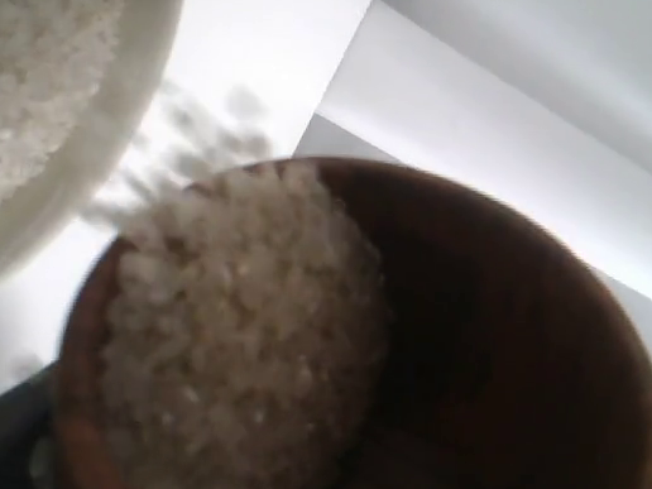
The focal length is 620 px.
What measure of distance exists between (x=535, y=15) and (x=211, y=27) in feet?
0.774

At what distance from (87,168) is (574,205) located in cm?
32.3

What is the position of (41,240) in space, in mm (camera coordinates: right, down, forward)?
(-63, -1, 137)

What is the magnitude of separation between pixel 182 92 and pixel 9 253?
14.2cm

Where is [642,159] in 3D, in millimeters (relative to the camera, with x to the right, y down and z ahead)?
(189, -51, 379)

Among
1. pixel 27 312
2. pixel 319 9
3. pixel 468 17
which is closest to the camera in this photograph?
pixel 27 312

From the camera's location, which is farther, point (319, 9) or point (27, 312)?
point (319, 9)

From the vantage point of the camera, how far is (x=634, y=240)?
384 millimetres

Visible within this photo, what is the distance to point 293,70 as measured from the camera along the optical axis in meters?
0.349

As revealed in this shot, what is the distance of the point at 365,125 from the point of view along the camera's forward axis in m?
0.419

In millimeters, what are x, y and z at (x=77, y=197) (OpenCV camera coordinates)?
(-56, -11, 141)

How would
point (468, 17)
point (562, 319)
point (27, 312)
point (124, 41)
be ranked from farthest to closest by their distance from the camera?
point (468, 17) > point (27, 312) > point (124, 41) > point (562, 319)

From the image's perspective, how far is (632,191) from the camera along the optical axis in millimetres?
380

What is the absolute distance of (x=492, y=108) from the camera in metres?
0.397

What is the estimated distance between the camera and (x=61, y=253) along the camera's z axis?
9.49 inches

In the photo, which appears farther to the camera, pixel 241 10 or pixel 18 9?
pixel 241 10

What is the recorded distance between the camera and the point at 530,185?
1.292 ft

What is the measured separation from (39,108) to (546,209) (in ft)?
1.084

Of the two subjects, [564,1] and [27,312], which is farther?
[564,1]

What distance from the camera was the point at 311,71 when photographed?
0.374 meters

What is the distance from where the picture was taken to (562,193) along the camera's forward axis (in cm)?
39.0

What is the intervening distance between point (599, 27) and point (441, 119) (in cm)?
10.8

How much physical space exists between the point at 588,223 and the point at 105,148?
1.067 ft
